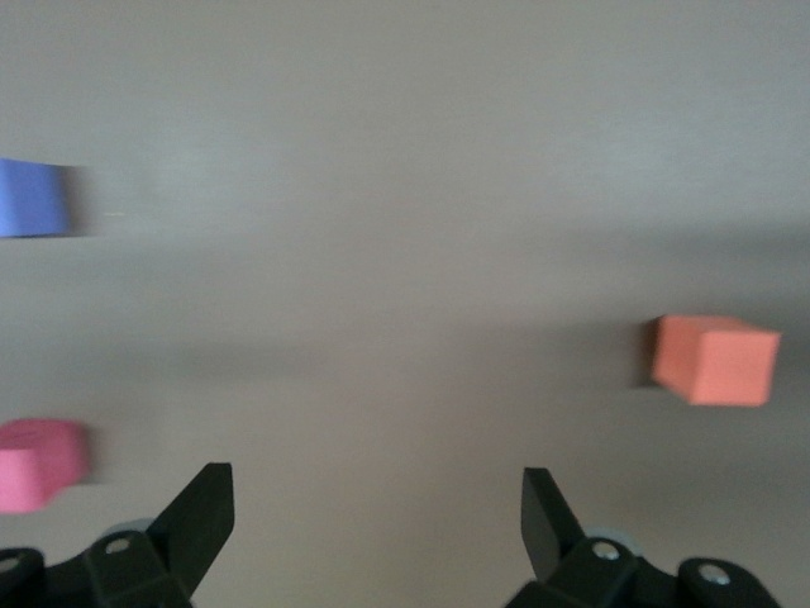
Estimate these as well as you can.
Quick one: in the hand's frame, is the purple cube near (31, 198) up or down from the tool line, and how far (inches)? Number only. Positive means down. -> -5.2
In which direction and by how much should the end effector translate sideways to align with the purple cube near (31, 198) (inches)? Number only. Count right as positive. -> -11.6
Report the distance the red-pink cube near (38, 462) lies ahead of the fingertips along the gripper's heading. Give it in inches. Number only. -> 9.8
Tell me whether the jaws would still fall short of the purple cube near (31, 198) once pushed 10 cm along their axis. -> Yep
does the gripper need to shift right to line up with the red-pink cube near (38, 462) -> Nope
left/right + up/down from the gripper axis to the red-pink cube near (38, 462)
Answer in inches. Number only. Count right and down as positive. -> [-12.3, 3.7]
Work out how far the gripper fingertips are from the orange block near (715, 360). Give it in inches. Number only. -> 13.3
